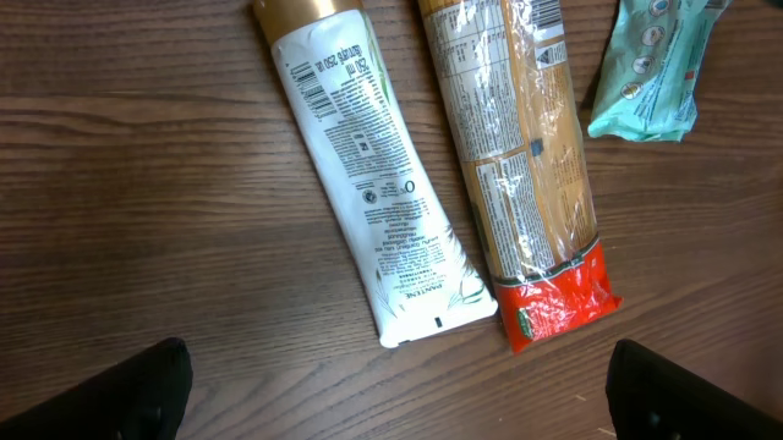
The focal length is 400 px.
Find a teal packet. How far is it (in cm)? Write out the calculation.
Position in the image: (645, 104)
Endpoints: (605, 53), (696, 78)
Size in the image = sqrt((696 - 605)^2 + (78 - 53)^2) = 94 px
Physical size ≈ 6.3 cm
Distance = focal length * physical size / size in the image = 400 * 6.3 / 94 = 26.8 cm
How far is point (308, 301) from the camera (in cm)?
24.0
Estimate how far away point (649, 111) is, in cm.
26.1
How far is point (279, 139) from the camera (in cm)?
21.6
